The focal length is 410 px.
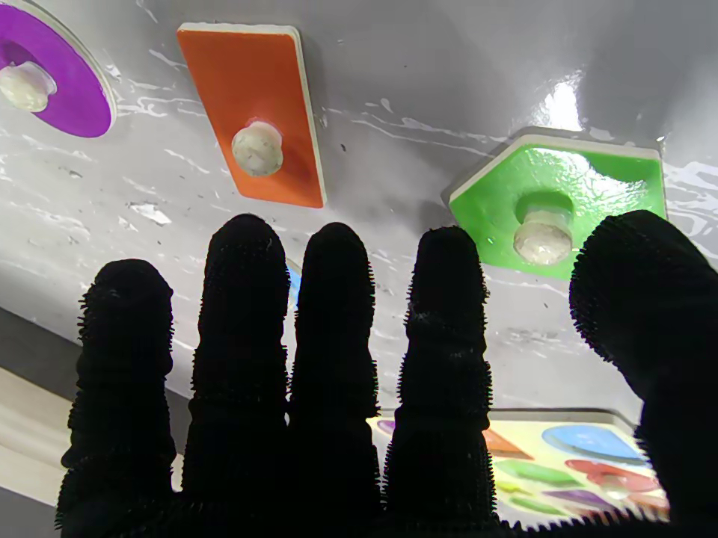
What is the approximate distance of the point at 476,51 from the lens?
0.083 meters

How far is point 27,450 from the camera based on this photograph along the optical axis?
0.395 m

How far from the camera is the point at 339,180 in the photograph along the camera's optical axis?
0.398 ft

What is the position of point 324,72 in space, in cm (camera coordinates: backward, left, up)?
(-9.4, 0.8, 4.5)

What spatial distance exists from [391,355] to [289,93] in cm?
15.0

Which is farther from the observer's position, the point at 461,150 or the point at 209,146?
the point at 209,146

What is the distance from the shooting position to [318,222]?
5.54 inches

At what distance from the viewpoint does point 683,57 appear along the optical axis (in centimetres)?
7.6

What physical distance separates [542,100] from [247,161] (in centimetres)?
6.8

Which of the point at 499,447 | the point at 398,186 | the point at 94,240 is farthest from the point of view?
the point at 499,447

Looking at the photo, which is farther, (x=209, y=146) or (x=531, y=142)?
(x=209, y=146)

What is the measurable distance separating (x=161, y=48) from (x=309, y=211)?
6.2cm

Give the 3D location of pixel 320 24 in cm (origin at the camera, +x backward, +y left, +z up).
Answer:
(-8.5, 0.8, 5.1)

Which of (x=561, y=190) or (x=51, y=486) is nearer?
(x=561, y=190)

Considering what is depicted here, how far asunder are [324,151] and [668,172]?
0.258 ft

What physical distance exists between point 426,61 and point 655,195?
5.8 cm

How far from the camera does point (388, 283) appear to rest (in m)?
0.160

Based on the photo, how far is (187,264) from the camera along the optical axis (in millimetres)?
195

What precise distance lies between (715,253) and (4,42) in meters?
0.197

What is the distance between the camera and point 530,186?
10.3cm

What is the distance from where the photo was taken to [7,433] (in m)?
0.386

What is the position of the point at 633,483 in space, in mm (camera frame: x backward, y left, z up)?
(-254, -160, -127)

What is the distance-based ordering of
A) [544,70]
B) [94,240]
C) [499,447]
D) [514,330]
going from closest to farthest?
[544,70] → [514,330] → [94,240] → [499,447]
